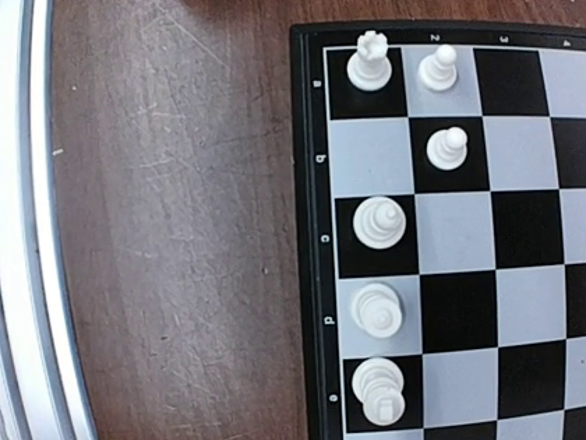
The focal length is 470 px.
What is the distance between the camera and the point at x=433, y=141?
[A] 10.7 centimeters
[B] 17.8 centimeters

B

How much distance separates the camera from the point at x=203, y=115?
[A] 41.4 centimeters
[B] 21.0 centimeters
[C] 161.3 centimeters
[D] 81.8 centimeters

B

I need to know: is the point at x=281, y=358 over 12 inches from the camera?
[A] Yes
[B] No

B

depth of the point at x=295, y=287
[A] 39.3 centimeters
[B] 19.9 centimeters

B

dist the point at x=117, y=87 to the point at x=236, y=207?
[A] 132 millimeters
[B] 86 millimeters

B

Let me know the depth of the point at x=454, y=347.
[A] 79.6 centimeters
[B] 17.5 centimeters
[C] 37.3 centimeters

B

